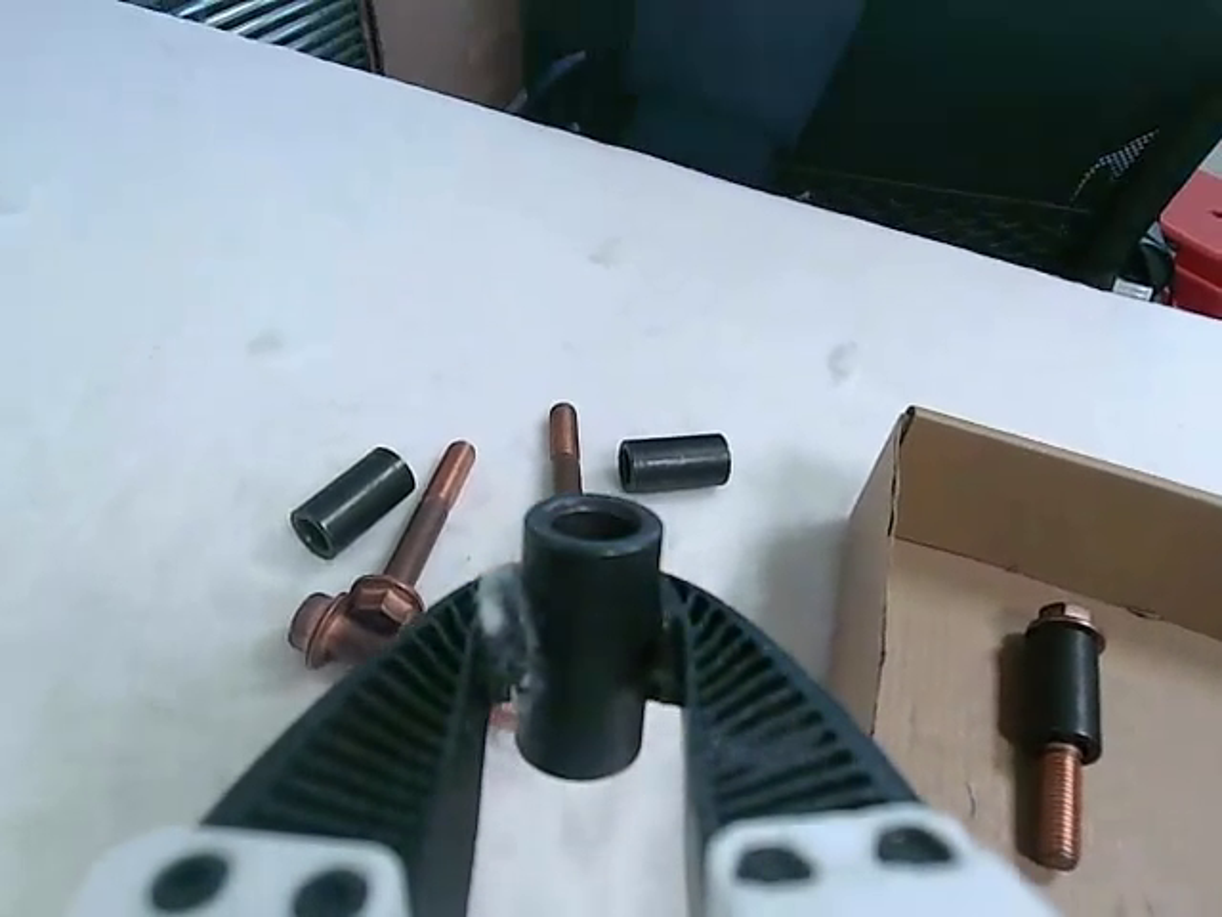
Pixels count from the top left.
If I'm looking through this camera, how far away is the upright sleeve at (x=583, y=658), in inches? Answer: 4.6 inches.
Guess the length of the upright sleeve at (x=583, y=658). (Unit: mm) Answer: 41 millimeters.
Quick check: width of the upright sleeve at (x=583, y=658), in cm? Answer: 1.9 centimeters.
